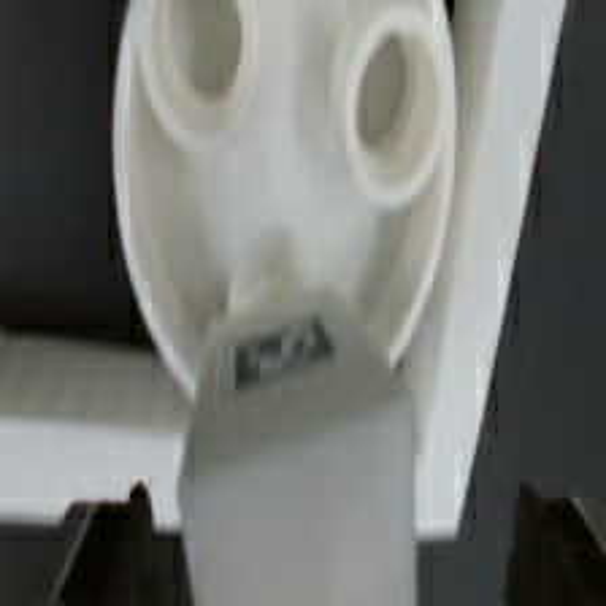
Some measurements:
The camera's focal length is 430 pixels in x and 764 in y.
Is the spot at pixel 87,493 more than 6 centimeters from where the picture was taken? yes
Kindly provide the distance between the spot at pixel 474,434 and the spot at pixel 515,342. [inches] 1.7 inches
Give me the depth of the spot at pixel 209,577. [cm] 6.1 centimeters
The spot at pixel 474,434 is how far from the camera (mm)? 157 millimeters
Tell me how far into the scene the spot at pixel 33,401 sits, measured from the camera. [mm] 140 millimeters
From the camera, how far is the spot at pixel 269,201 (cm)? 14.9 centimeters
